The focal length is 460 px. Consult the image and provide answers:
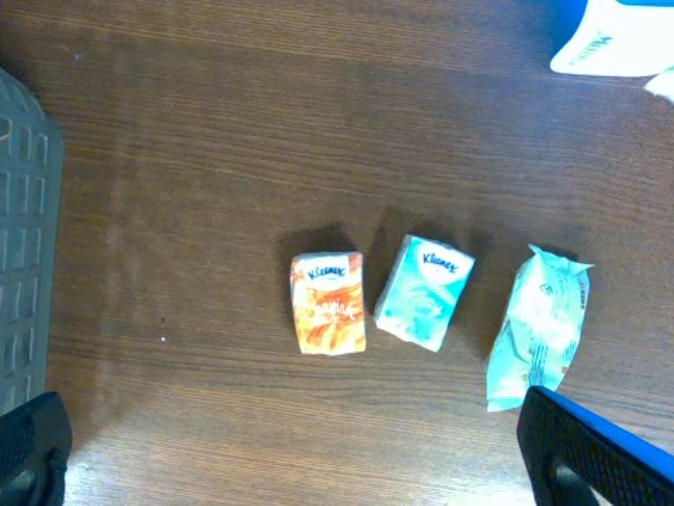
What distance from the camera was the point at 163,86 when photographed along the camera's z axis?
1.174 ft

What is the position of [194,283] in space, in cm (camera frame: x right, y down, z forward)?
(-11.8, 2.5, 36.7)

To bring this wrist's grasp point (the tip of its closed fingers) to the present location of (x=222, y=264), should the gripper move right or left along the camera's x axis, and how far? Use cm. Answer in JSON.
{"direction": "left", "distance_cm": 8.5}

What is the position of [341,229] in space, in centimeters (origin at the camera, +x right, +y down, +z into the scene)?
(0.3, -1.9, 37.1)

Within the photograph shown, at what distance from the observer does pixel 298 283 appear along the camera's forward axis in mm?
348

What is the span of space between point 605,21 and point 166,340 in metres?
0.393

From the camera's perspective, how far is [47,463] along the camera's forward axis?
0.083 meters

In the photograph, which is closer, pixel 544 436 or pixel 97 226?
pixel 544 436

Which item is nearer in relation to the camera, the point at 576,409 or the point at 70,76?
the point at 576,409

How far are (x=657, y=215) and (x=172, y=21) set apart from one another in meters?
0.419

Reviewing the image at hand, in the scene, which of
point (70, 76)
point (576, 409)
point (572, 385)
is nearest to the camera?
point (576, 409)

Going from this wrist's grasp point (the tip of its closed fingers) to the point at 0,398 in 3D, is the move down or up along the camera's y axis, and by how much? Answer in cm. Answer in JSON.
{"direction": "down", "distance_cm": 6.2}

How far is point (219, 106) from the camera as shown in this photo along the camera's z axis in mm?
361

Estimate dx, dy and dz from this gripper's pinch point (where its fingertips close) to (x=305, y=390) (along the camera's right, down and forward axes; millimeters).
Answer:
(-17, 79, 281)

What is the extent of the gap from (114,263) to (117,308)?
0.038m

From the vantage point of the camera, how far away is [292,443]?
37.7 cm

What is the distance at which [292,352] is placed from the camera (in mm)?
374

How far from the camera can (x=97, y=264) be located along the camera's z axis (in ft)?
1.187

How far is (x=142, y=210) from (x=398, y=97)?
0.741 ft

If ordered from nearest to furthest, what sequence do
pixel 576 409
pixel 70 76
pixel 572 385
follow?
pixel 576 409
pixel 70 76
pixel 572 385

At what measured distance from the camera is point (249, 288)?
36.9 cm

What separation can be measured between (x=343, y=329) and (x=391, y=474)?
0.137m

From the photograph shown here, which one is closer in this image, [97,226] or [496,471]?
[97,226]

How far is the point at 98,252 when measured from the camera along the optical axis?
361 mm

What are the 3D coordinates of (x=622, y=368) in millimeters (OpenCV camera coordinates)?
(231, 94, 389)

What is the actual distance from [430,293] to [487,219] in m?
0.082

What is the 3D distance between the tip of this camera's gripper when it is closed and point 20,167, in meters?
0.284
